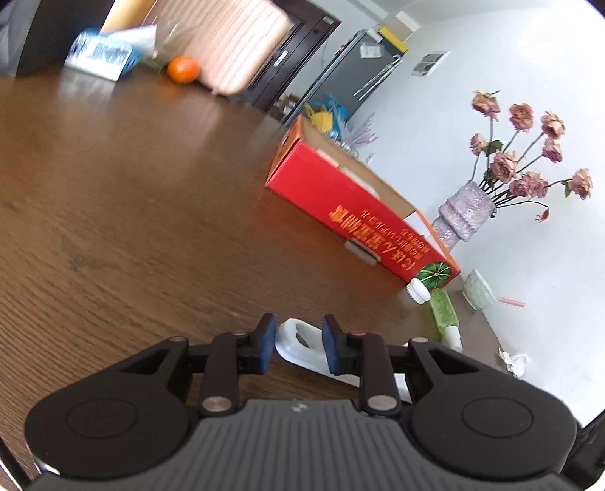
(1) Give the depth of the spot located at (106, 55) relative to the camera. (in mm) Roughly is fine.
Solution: around 250 millimetres
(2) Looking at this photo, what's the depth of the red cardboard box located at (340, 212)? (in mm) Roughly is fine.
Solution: around 344 millimetres
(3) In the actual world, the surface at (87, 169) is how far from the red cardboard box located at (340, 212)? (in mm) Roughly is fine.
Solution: around 279 millimetres
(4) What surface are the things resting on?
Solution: They are resting on a brown wooden table.
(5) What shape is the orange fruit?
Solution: The orange fruit is round.
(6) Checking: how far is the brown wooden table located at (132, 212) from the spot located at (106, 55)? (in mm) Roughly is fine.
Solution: around 306 millimetres
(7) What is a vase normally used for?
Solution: Holding flowers
